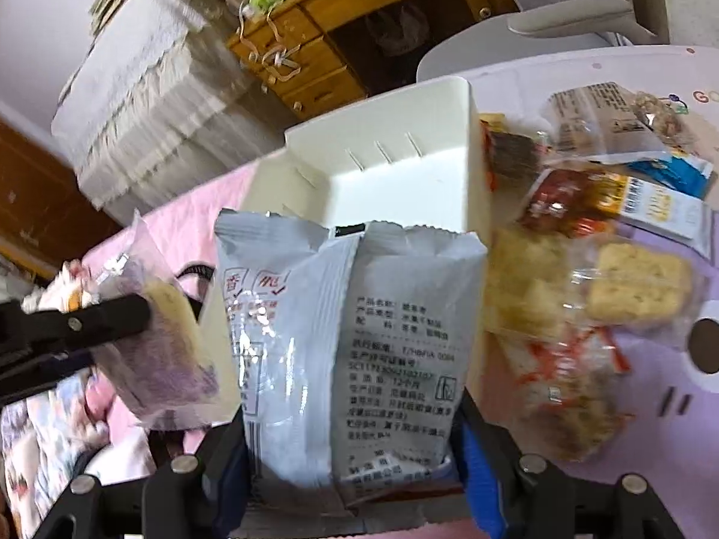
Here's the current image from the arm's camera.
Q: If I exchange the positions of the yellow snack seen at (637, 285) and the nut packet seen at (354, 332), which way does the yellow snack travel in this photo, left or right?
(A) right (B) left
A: B
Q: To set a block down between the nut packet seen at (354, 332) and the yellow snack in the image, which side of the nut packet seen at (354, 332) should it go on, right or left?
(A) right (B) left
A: A
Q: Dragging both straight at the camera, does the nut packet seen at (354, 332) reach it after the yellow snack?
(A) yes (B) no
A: B
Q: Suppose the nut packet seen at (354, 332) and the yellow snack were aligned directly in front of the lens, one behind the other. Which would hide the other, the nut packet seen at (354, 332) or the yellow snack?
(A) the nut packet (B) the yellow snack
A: A
